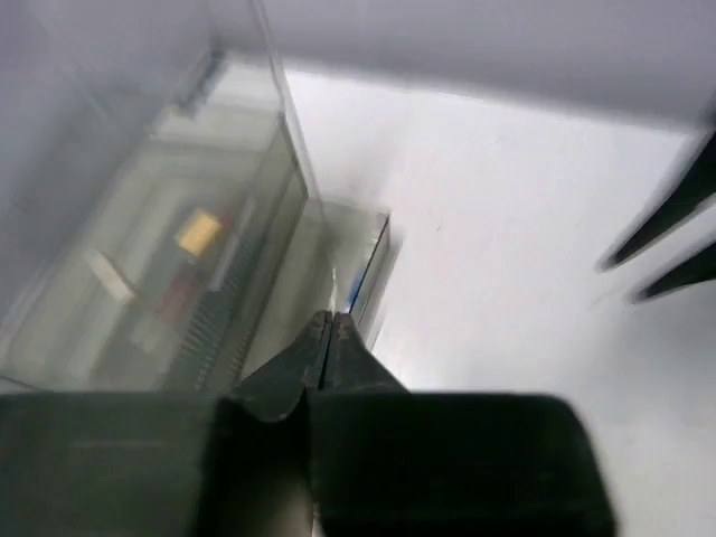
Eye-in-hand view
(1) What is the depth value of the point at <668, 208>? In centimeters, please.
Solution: 21 centimeters.
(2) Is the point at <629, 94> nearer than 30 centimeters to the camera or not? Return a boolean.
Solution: False
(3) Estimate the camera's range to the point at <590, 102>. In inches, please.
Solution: 21 inches.
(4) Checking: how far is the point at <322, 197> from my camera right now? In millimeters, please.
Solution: 487 millimeters.
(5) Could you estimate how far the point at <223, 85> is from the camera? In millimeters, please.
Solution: 589 millimeters.
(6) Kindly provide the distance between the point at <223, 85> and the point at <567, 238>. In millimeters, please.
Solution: 471 millimeters.
